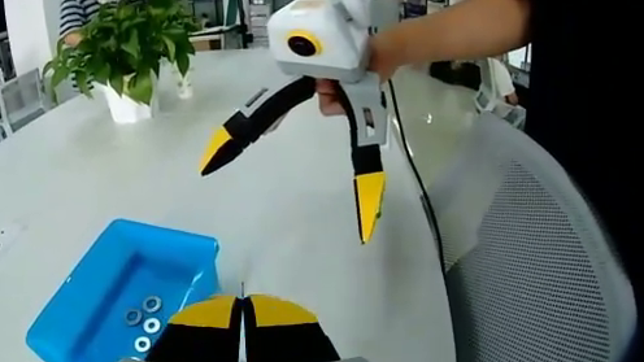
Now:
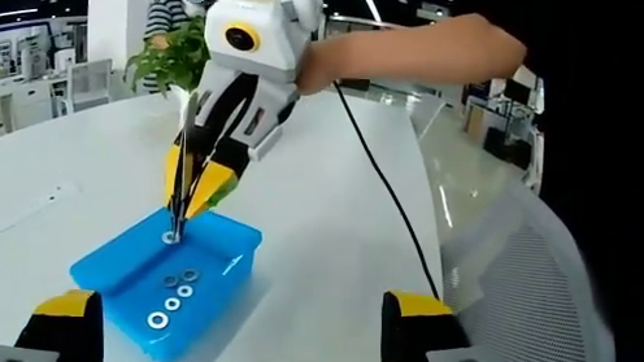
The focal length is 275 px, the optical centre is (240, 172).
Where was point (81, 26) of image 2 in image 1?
[4, 42]
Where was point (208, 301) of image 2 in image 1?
hidden
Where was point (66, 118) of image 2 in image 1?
[6, 142]
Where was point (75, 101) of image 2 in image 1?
[12, 121]
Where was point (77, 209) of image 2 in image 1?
[24, 252]
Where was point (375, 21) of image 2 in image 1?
out of view
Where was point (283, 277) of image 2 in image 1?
[257, 278]
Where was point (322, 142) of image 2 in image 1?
hidden
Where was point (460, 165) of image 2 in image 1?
[410, 95]
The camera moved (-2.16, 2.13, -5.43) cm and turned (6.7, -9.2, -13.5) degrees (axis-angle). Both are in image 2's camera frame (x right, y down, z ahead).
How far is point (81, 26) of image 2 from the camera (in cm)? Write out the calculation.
In image 1: (4, 42)
Lens distortion: too large to triangulate
Estimated depth ~ 457.0 cm
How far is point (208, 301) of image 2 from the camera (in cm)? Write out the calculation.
In image 1: hidden, so can't triangulate
Estimated depth ~ 21.8 cm
